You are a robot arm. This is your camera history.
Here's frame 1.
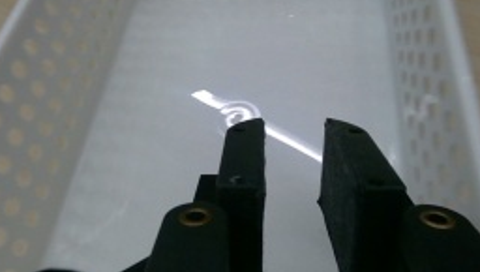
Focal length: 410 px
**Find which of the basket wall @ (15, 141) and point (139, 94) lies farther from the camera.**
Point (139, 94)

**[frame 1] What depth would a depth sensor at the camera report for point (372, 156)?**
84 mm

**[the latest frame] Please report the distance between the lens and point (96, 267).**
219 mm

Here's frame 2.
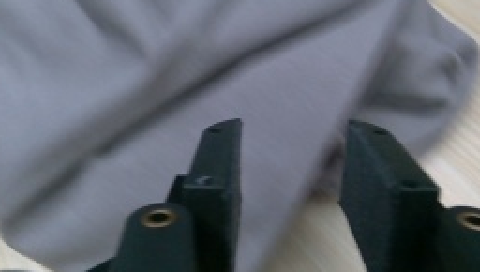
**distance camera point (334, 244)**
181 mm

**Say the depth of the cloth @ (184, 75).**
191 mm

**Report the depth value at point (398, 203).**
72 mm

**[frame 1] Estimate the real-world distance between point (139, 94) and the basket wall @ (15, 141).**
88 mm

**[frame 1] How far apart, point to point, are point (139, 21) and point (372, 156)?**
271 mm

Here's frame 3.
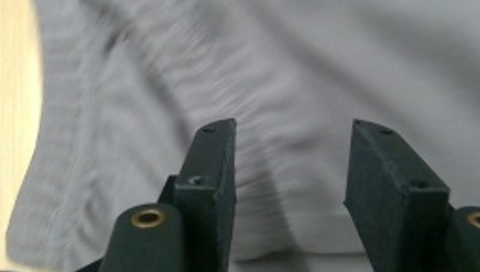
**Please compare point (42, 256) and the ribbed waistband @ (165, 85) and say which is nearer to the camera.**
Point (42, 256)

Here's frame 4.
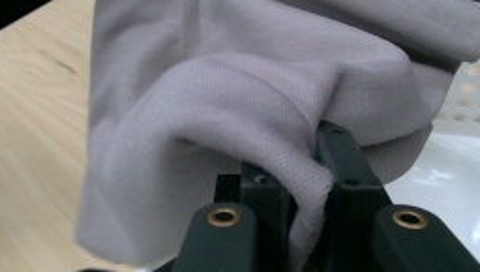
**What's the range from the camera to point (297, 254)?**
84 mm

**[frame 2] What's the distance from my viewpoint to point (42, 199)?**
183 mm

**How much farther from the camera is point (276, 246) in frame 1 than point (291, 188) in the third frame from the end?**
36 mm

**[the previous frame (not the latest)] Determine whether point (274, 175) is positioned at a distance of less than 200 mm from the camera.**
Yes

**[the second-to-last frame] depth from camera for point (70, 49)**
156 mm

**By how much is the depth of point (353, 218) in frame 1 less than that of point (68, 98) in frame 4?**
387 mm

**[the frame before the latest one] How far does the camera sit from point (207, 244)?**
71 mm

